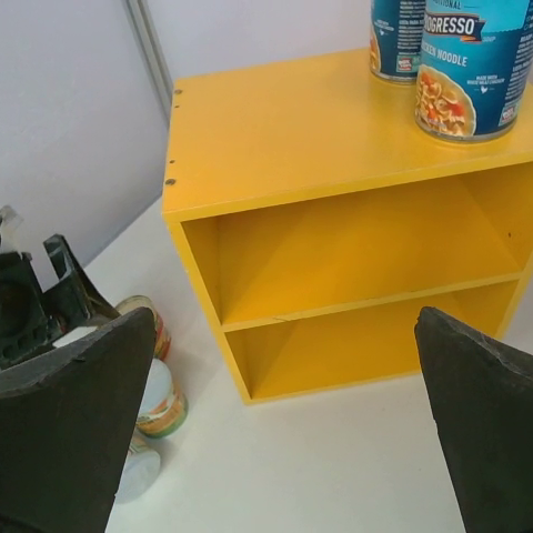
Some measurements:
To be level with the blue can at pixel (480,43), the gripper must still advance 223 mm.
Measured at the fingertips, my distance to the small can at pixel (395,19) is 354 mm.
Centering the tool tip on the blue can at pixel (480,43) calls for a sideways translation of 134 mm right.
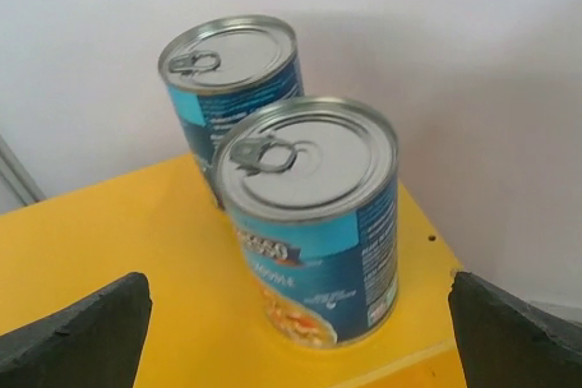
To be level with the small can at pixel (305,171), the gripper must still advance 80 mm.
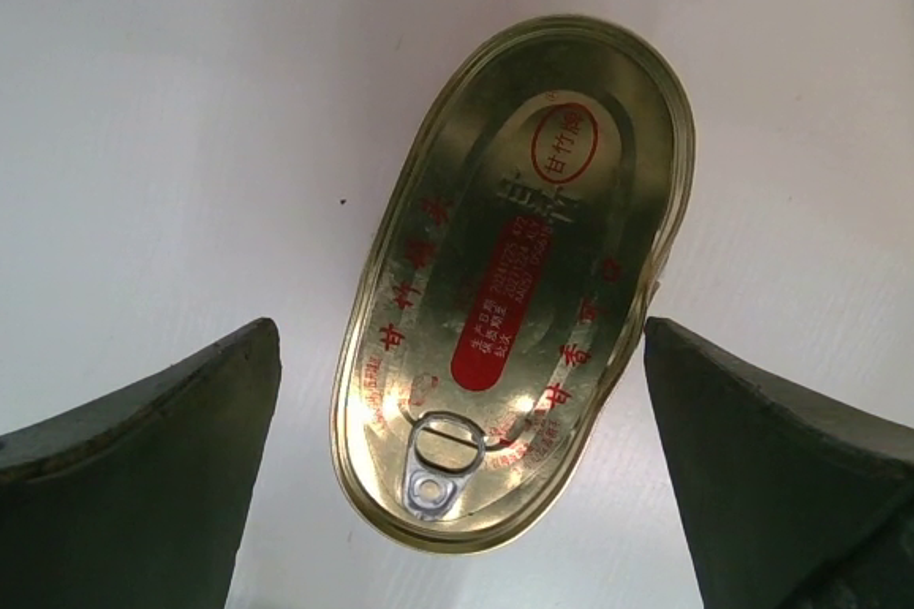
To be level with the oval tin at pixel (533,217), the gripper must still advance 25 mm.
